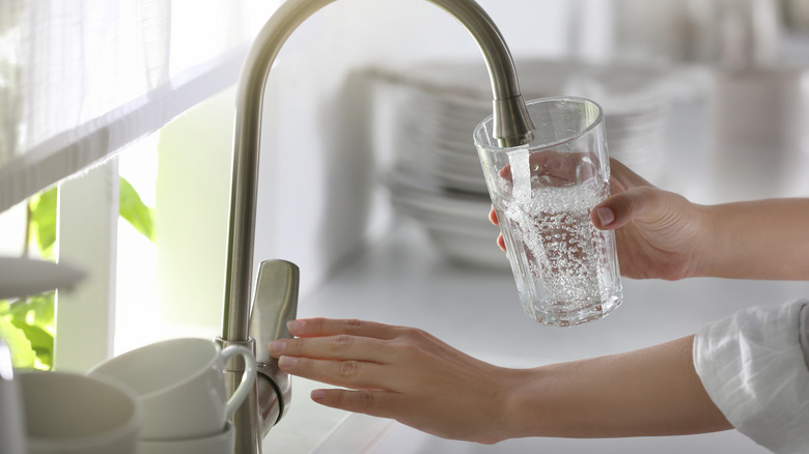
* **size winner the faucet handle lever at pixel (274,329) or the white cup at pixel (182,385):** the faucet handle lever
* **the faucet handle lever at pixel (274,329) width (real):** 2.6cm
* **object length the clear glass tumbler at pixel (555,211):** 15.1cm
